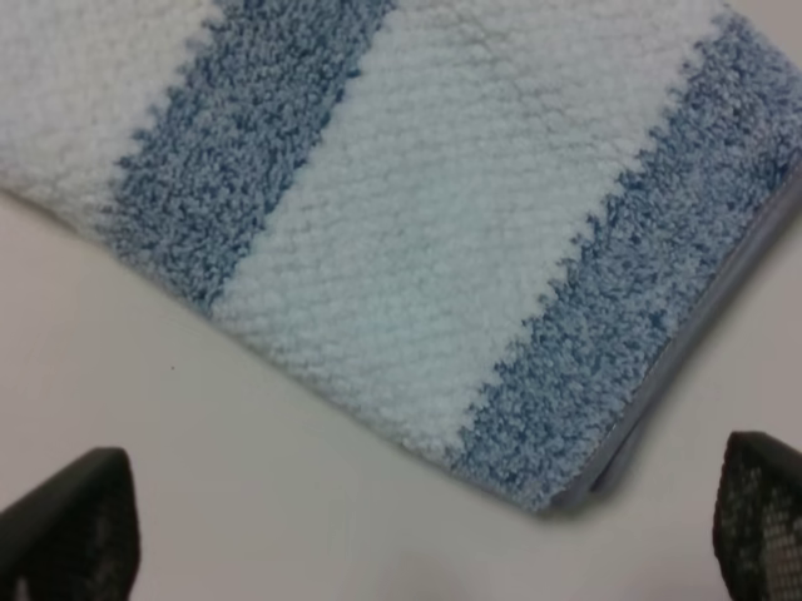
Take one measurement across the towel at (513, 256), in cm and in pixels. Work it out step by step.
Actual size ≈ 21.2 cm
Edges: (118, 256), (760, 256)
Size in the image = 760 − 118 = 642 px
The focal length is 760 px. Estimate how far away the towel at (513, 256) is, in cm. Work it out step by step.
Distance = focal length × actual size / size in the image = 760 × 21.2 / 642 = 25.1 cm
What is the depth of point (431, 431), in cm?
25.1
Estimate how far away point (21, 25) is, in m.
0.241
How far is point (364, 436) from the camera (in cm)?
27.4
